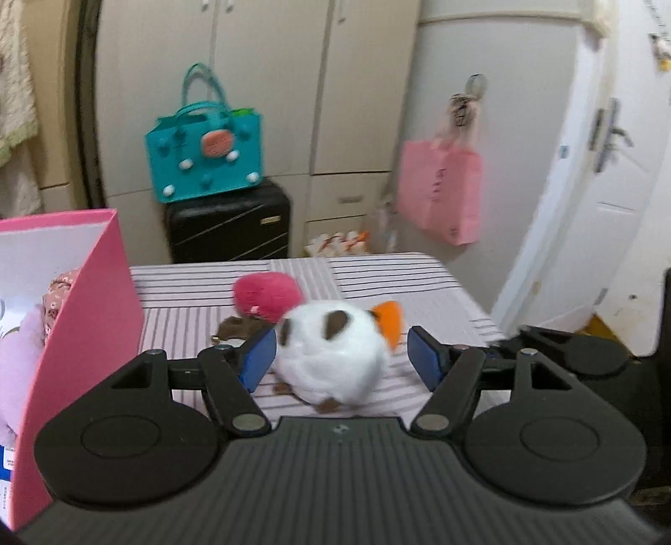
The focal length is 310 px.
**closer one? the spot at column 360, row 40 / the spot at column 130, row 369
Reply in plain English.**
The nearer one is the spot at column 130, row 369.

**Is the spot at column 393, row 351 nearer to the camera than the spot at column 446, row 221, or the other way round? Reply in plain English.**
Pretty sure it's the spot at column 393, row 351.

**How far away does the spot at column 258, row 492 sit from the point where this was shot? Reply in plain English.**
0.038 m, roughly.

**Tell me if the spot at column 163, row 386 is nearer to the camera than 0.028 m. Write 1 for yes and 0 for no.**
0

**Tell me the distance from the viewpoint to the spot at column 360, row 355. Reply in plain English.**
Approximately 0.186 m.

**Estimate, in the real 3D scene, the distance from the spot at column 130, row 369 to the spot at column 258, row 492. Reply in plain English.**
Looks like 0.065 m.

